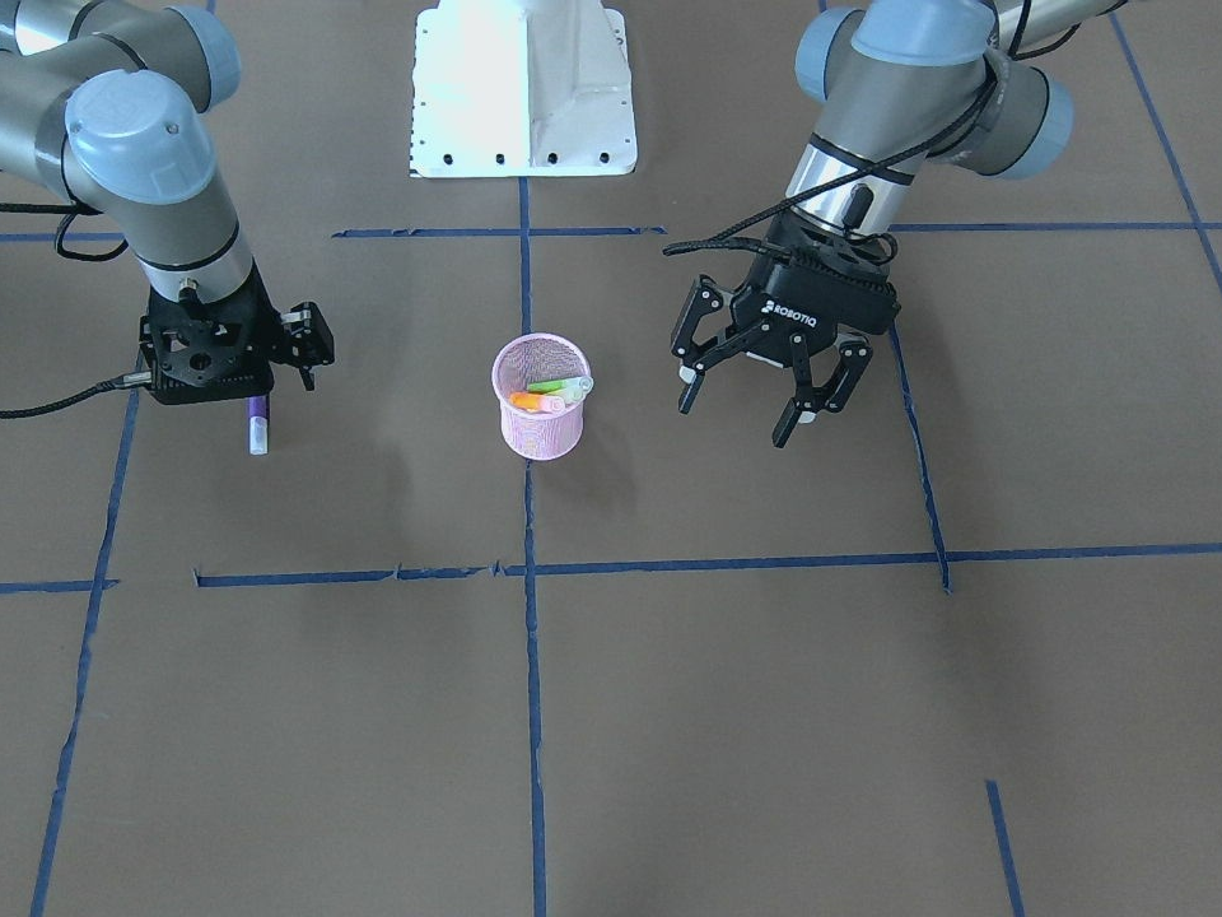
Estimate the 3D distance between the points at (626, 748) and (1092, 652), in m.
0.446
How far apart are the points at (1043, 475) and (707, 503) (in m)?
0.348
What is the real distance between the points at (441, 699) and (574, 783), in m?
0.138
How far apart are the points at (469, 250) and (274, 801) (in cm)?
58.8
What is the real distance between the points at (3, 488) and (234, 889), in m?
0.443
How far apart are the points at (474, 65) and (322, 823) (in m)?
0.815
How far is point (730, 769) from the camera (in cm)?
76.6
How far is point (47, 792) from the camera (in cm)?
73.9
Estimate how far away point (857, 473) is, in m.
0.886
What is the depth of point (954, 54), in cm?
53.1
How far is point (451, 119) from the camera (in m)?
1.041
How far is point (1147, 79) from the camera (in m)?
1.133
